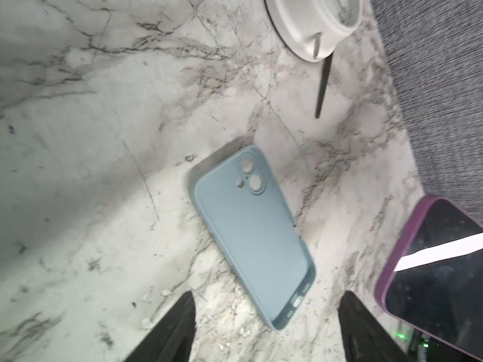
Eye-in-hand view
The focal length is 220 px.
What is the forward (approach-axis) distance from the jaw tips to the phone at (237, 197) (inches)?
4.1 inches
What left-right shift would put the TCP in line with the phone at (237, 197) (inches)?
0.8 inches left
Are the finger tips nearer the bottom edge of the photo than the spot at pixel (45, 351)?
no
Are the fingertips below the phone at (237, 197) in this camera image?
yes
